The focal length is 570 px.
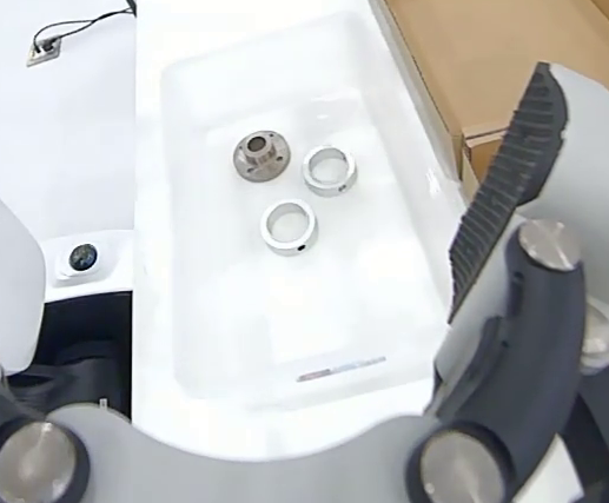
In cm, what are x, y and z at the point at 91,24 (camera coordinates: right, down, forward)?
(-73.1, -73.5, 175.0)

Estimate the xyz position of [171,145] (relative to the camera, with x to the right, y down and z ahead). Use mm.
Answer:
(-143, -105, 579)

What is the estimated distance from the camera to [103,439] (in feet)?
0.219

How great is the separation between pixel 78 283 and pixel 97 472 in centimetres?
90.9

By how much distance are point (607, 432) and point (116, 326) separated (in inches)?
36.75

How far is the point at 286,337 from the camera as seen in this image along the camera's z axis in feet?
1.563

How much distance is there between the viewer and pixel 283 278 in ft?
1.635

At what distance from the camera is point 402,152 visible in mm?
521

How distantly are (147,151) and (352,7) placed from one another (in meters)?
0.283

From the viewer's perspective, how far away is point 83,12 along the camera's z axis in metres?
1.793

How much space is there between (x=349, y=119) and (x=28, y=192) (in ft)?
4.018

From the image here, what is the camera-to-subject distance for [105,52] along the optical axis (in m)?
1.671

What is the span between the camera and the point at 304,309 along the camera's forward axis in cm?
48.3

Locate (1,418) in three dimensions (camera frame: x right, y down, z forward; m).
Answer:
(-0.035, 0.019, 0.069)

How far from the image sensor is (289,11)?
63.7cm

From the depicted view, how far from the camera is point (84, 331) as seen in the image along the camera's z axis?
0.947m

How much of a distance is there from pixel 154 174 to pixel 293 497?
0.531m
